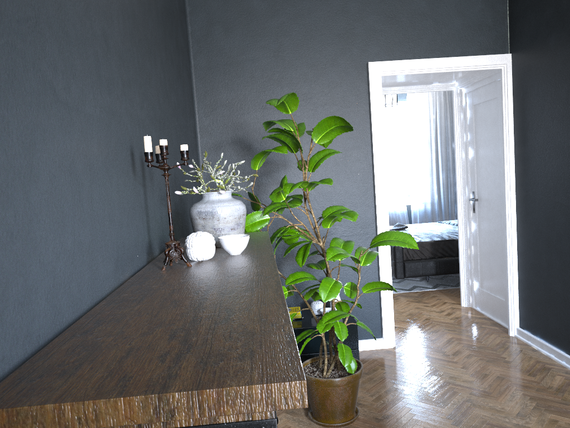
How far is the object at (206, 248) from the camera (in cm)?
179.9
